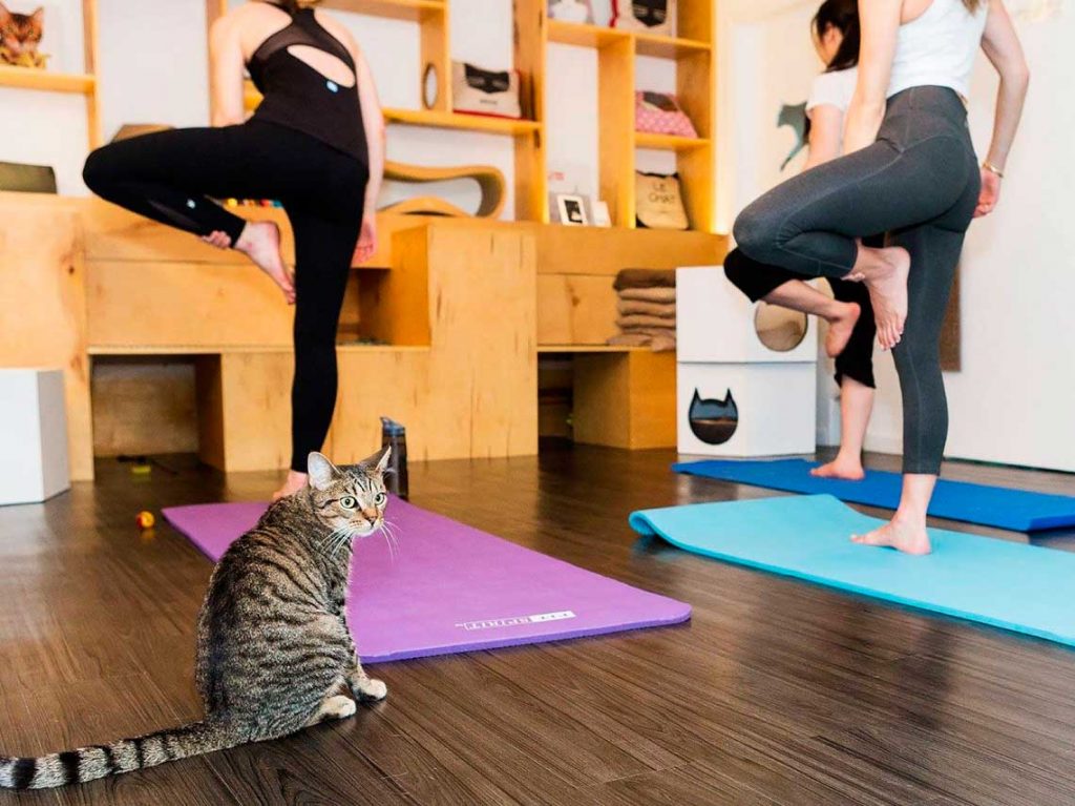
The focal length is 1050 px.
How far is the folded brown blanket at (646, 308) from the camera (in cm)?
420.7
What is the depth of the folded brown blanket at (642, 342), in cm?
416.0
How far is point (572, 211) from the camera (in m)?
4.652
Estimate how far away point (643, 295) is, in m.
4.172
